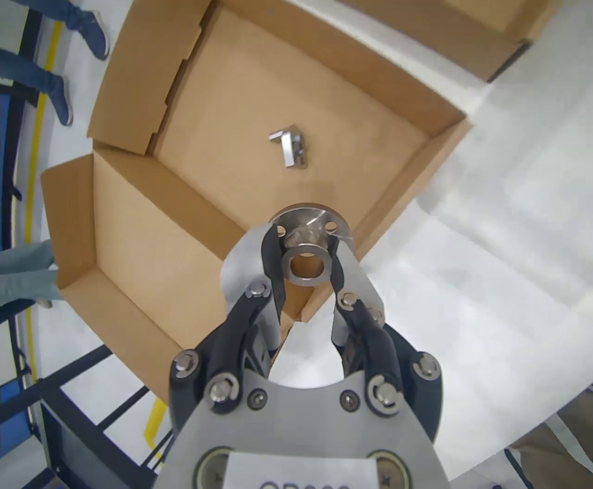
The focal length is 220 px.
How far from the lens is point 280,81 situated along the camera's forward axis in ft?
0.752

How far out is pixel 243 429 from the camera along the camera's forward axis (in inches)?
2.17

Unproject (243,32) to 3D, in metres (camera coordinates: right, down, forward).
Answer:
(-0.050, -0.231, 0.227)

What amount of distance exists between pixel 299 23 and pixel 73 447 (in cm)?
68.3

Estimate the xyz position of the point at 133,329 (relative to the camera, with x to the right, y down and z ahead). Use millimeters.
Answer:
(-229, 122, 314)

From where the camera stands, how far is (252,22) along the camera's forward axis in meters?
0.221

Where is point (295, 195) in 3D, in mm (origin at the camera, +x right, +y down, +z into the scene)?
(6, -58, 255)

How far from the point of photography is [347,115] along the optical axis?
21.8 cm

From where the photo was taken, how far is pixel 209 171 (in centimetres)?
28.1

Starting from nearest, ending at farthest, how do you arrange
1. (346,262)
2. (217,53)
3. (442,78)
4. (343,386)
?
(343,386), (346,262), (442,78), (217,53)

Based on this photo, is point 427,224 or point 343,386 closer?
point 343,386

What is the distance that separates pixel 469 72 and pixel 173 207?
0.319 meters

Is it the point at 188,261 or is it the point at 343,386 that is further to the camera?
the point at 188,261

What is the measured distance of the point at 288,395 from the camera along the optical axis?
0.061 m

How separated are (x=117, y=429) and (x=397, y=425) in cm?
272.9

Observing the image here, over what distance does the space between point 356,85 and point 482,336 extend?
292 millimetres

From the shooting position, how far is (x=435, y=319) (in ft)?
0.781

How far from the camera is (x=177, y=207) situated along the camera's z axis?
250mm

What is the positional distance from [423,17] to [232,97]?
0.650ft

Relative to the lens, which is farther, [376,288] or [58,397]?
[58,397]

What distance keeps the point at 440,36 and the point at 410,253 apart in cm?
19.8

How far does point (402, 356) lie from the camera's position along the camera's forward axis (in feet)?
0.246

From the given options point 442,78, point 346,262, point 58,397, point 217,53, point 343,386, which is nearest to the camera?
point 343,386
